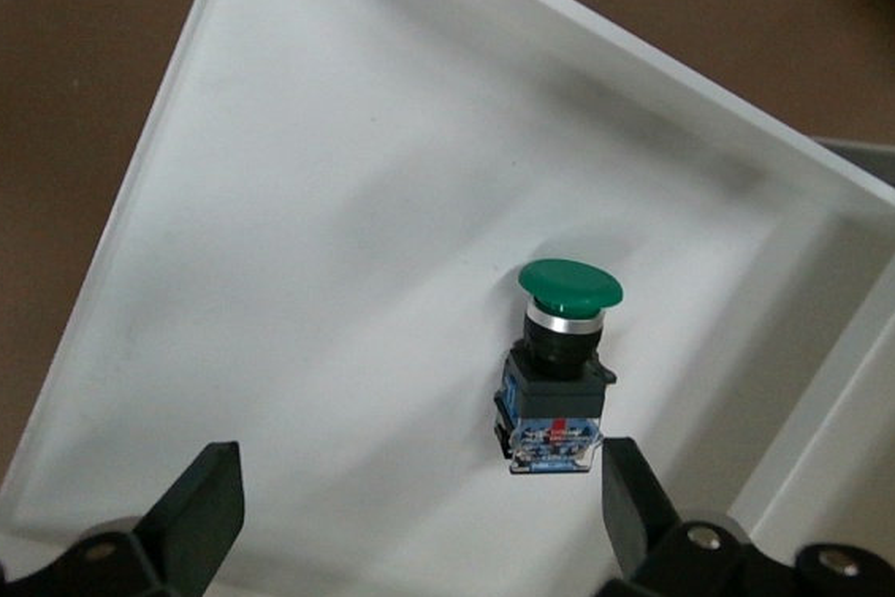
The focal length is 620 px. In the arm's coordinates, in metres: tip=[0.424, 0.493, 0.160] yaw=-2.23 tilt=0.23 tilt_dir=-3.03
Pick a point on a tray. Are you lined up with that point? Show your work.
Tray: at (418, 480)
Going straight down, the gripper lands at: (400, 326)
Error right in the picture ≈ 0.005 m
Error up in the picture ≈ -0.071 m
Picture right, in the arm's axes = (cos(yaw), sin(yaw)) = (cos(-2.23), sin(-2.23)) = (-0.612, -0.790)
Picture up, in the arm's axes = (-sin(yaw), cos(yaw)) = (0.790, -0.612)
Move = error right × picture right + error up × picture up = 0.005 × (-0.612, -0.790) + (-0.071) × (0.790, -0.612) = (-0.059, 0.040) m
Target = tip + move = (0.424, 0.493) + (-0.059, 0.040) = (0.365, 0.533) m
Length of the move = √((-0.059)² + 0.040²) = 0.071 m
Lined up (within 0.02 m)? 0.071 ≥ 0.02, so no
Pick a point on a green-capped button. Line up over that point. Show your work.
Green-capped button: at (563, 350)
Going straight down, the gripper lands at: (400, 326)
Error right in the picture ≈ 0.057 m
Error up in the picture ≈ -0.004 m
Picture right, in the arm's axes = (cos(yaw), sin(yaw)) = (cos(-2.23), sin(-2.23)) = (-0.612, -0.790)
Picture up, in the arm's axes = (-sin(yaw), cos(yaw)) = (0.790, -0.612)
Move = error right × picture right + error up × picture up = 0.057 × (-0.612, -0.790) + (-0.004) × (0.790, -0.612) = (-0.038, -0.043) m
Target = tip + move = (0.424, 0.493) + (-0.038, -0.043) = (0.386, 0.450) m
Length of the move = √((-0.038)² + (-0.043)²) = 0.057 m
Lined up before the move (within 0.02 m)? 0.057 ≥ 0.02, so no
